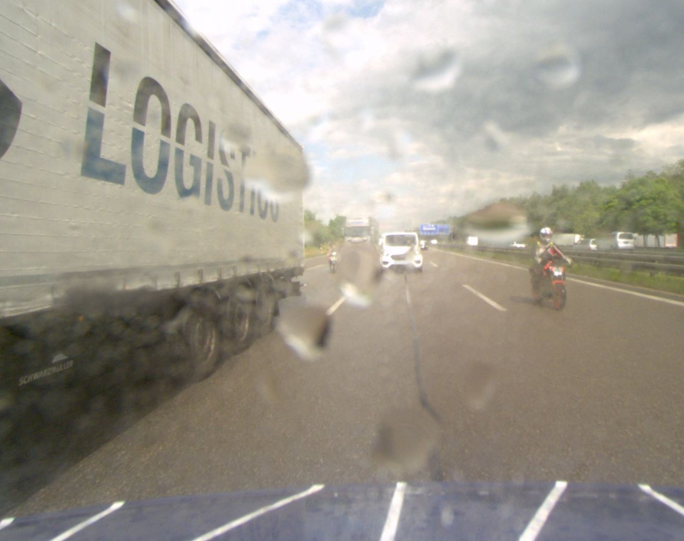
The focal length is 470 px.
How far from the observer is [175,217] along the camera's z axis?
4.88 m

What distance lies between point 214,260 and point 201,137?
4.66ft

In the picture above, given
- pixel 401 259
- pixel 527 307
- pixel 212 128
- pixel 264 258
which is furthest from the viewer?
pixel 401 259

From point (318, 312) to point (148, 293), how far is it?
7.32m

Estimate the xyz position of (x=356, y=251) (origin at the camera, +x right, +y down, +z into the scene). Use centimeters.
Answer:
(146, -172, 4313)

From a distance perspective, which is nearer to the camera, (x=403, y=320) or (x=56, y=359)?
(x=56, y=359)

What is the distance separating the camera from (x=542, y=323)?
28.5ft

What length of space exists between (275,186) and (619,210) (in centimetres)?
7652

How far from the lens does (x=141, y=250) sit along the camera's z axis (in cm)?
429

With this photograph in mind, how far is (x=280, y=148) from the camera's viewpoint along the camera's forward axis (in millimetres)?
9131

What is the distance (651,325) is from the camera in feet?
26.2

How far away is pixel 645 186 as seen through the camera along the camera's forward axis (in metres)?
61.1

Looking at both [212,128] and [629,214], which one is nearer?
[212,128]

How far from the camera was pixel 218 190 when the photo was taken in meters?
6.00

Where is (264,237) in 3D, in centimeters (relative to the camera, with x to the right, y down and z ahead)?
(-122, -54, 787)

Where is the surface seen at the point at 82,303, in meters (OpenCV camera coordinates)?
(-1.78, 0.22, 3.58)

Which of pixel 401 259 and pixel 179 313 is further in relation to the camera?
pixel 401 259

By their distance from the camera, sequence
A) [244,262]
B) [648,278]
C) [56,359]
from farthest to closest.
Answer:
[648,278] → [244,262] → [56,359]

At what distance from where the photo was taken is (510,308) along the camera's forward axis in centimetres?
1065

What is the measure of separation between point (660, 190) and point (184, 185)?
7649cm

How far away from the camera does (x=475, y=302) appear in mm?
11886

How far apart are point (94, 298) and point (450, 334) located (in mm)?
5803

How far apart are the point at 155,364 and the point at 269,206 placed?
3773mm
